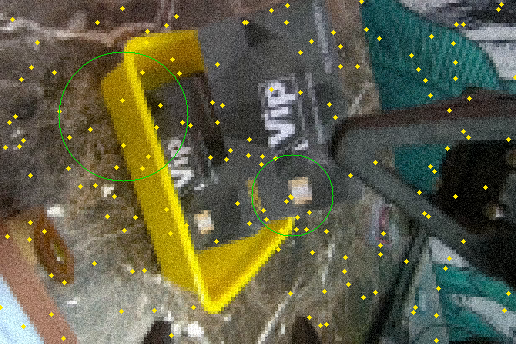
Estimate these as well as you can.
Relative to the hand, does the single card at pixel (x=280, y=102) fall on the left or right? Right
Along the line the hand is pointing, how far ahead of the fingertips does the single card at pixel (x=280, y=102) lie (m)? 0.079 m
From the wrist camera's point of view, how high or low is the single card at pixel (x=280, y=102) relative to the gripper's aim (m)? 0.031 m up
